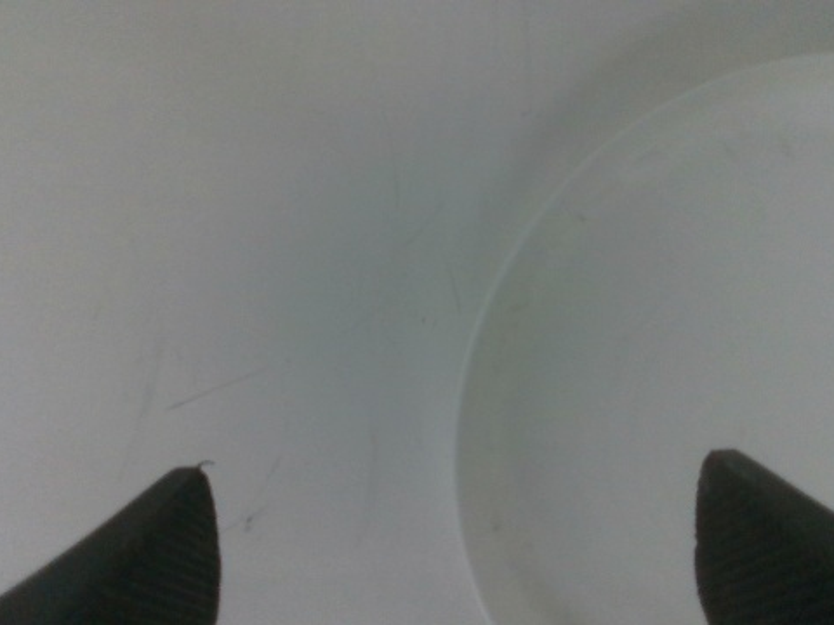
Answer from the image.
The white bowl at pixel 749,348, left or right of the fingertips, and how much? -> Probably 73 millimeters to the right.
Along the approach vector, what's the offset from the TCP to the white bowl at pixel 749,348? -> The white bowl at pixel 749,348 is 76 millimeters ahead.
